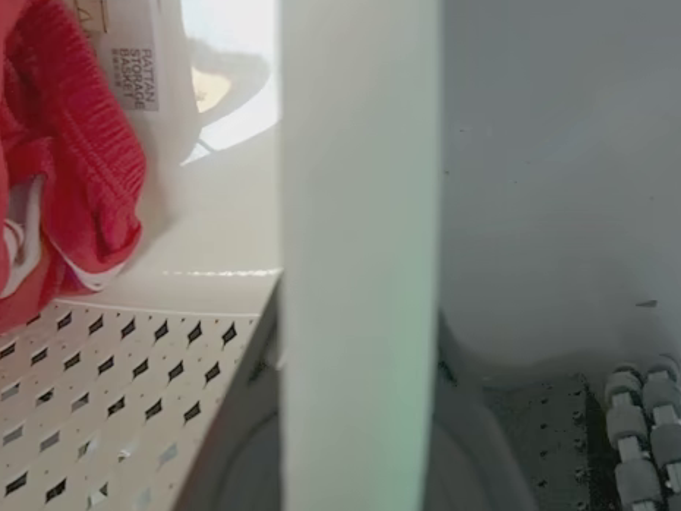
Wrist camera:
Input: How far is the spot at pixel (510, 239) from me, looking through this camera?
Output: 47.6 cm
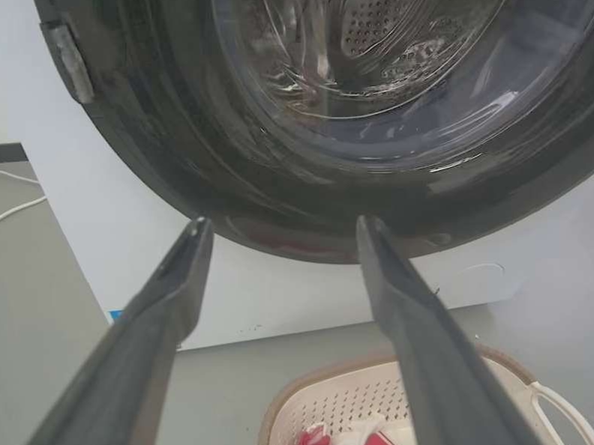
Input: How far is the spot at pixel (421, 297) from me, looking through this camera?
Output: 7.4 cm
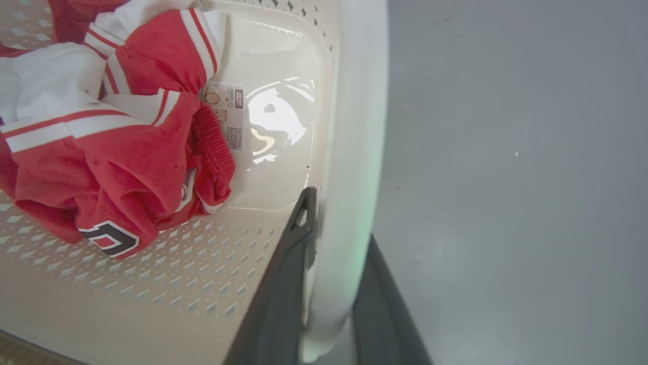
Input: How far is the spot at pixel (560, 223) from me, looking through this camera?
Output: 22.4 cm
